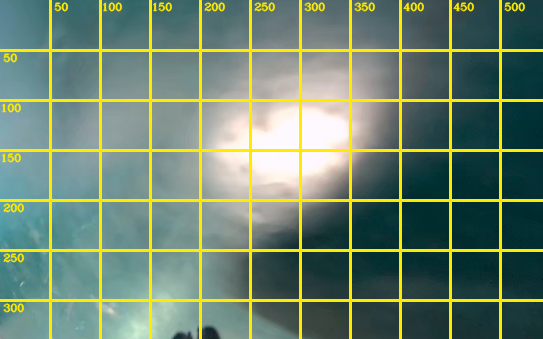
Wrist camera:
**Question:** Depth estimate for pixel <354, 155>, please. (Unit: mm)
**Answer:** ~70 millimetres

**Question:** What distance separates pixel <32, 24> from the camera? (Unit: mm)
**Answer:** ~93 millimetres

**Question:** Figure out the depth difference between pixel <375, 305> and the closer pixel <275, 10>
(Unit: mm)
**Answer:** ~21 millimetres

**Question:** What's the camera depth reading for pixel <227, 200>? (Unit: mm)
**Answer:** ~89 millimetres

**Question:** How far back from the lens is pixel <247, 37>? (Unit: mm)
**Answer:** ~67 millimetres

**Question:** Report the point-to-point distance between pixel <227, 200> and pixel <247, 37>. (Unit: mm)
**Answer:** ~35 millimetres

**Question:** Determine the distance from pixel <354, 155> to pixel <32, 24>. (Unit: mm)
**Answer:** ~86 millimetres

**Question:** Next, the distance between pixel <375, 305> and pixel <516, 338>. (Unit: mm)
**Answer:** ~21 millimetres

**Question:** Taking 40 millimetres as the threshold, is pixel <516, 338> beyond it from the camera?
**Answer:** Yes

